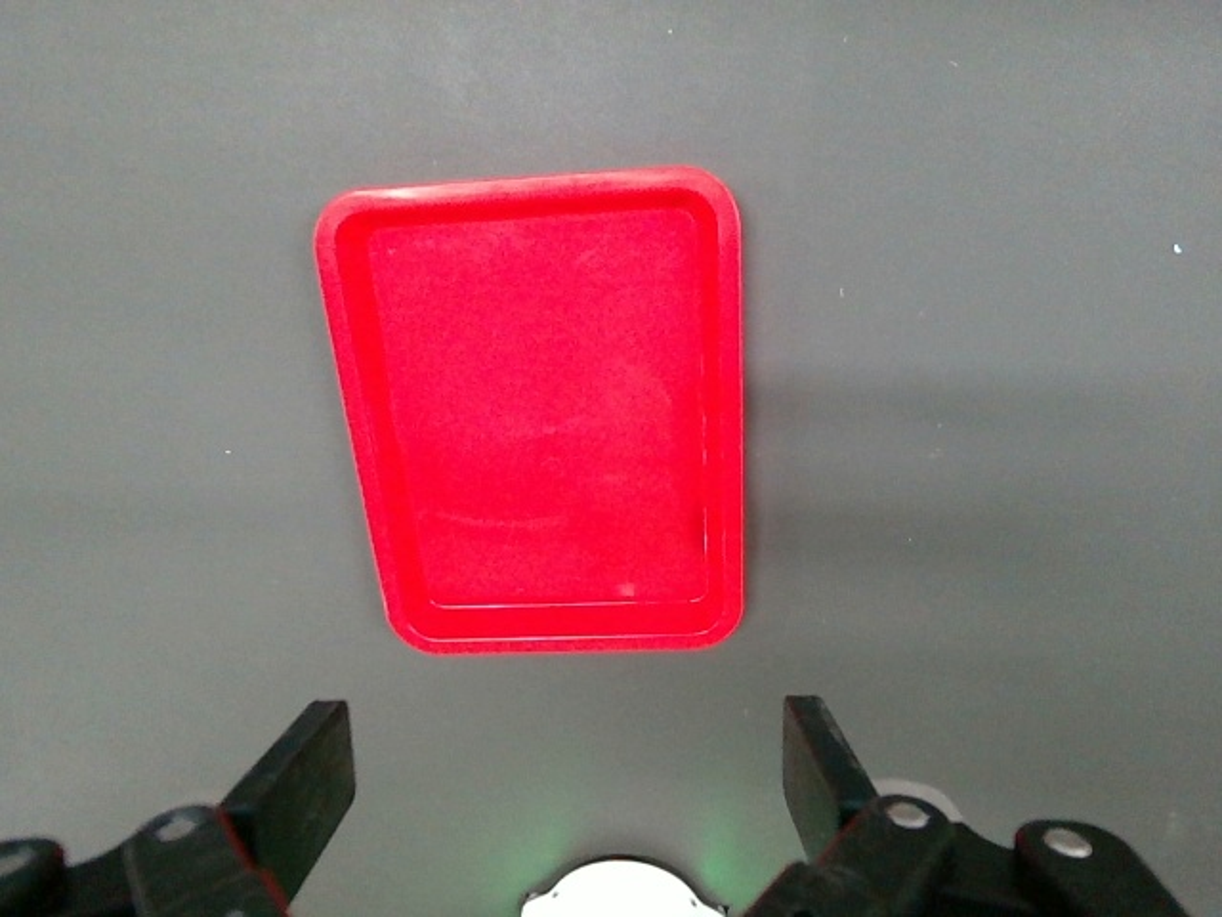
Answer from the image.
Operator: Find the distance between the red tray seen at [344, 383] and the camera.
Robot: approx. 49.2 centimeters
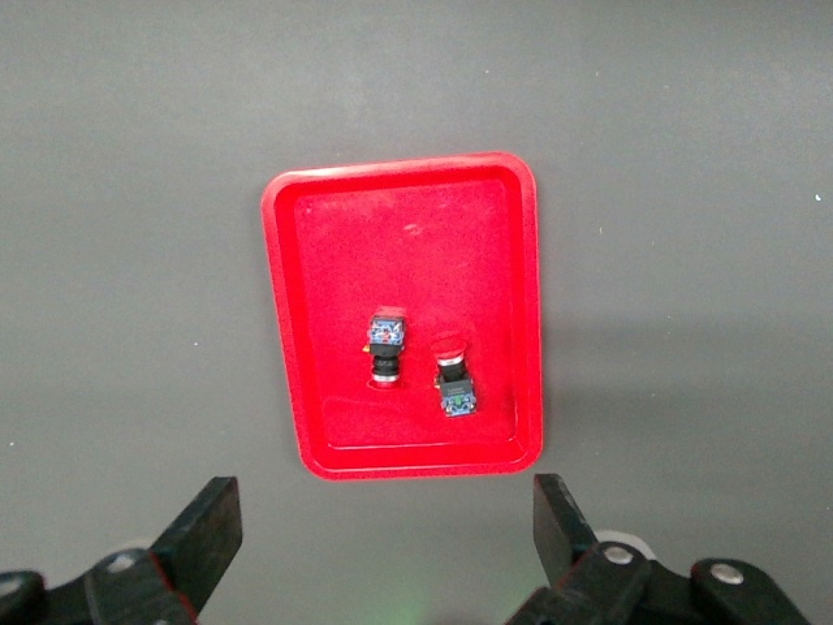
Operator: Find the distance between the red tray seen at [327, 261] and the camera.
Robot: approx. 52.7 centimeters
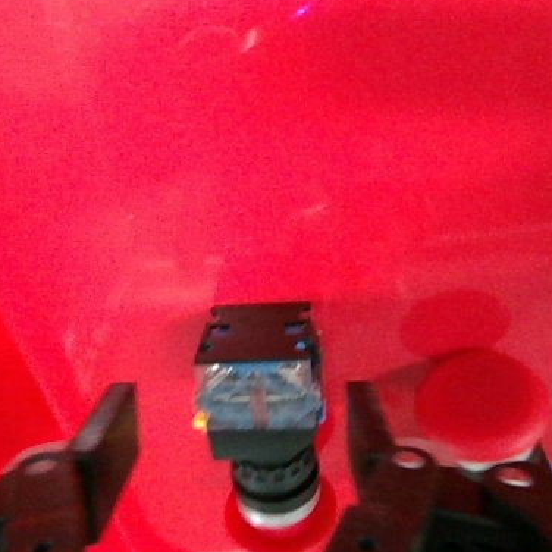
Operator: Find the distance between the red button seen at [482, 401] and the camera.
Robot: approx. 16.7 centimeters
